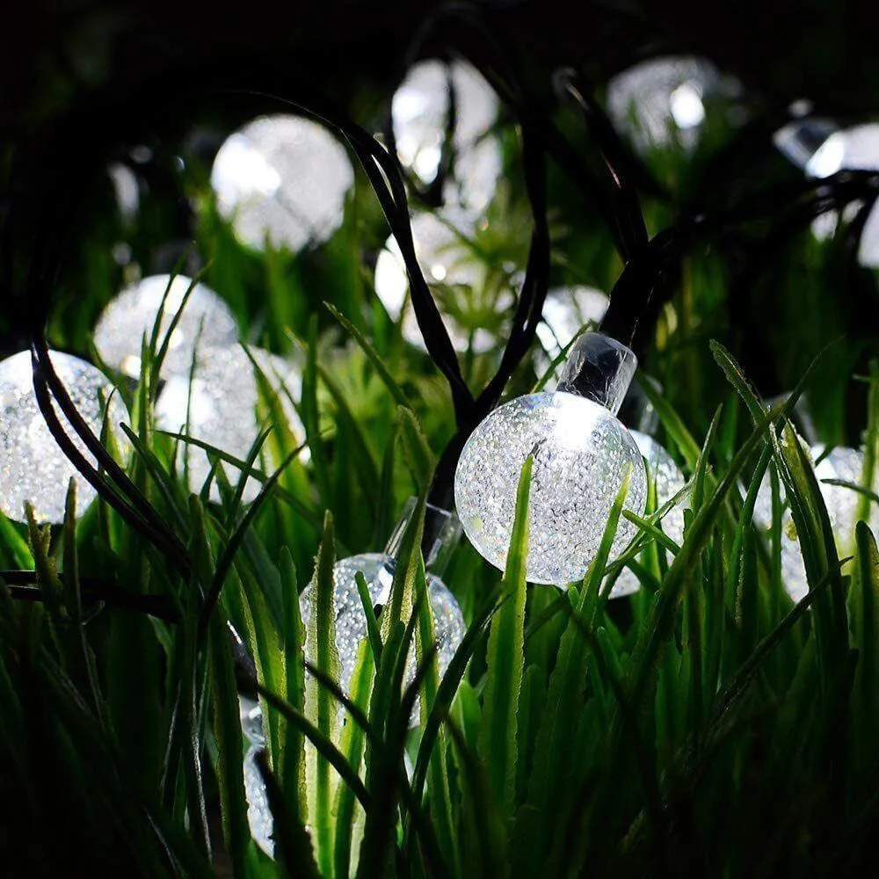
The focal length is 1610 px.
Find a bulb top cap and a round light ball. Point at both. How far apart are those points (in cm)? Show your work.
Bulb top cap: at (599, 370), depth ~ 20.9 cm
Round light ball: at (556, 482), depth ~ 19.7 cm
Offset across the image ~ 1.6 cm
Depth offset = 20.9 - 19.7 = 1.2 cm
Distance = sqrt(offset across the image**2 + depth offset**2) = sqrt(1.6**2 + 1.2**2) = 2.0 cm
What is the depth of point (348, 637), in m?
0.210
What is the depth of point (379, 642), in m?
0.198
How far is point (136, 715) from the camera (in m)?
0.215
